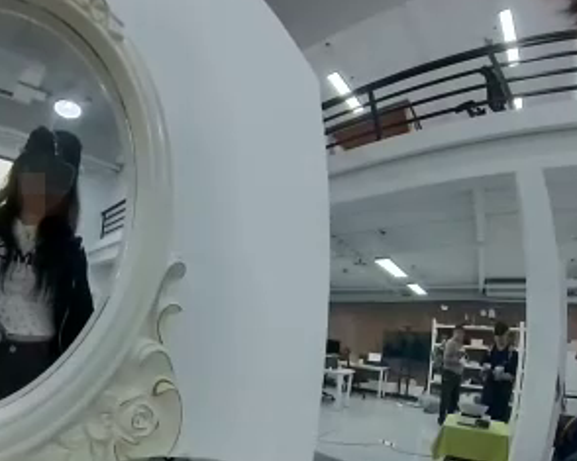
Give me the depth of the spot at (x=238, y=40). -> The spot at (x=238, y=40) sits about 72 cm away.
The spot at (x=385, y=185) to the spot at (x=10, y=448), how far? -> roughly 320 cm
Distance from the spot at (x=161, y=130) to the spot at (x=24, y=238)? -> Just about 25 cm.
